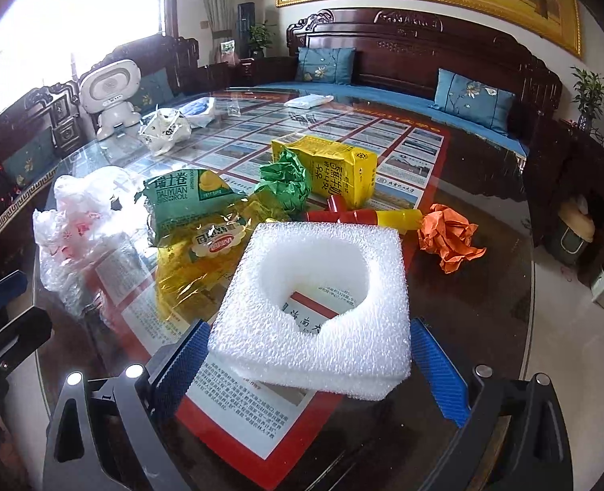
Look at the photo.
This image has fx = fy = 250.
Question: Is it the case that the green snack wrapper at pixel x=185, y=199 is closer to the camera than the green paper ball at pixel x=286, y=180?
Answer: Yes.

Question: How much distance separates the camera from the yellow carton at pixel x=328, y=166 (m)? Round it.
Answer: 0.23 meters.

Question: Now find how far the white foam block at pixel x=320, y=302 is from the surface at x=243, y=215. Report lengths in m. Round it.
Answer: 0.09 meters.

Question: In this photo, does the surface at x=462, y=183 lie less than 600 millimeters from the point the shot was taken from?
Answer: Yes.

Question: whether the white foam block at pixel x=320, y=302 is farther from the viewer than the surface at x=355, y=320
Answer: Yes.

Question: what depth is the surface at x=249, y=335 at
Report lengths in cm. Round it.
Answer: 10 centimeters.

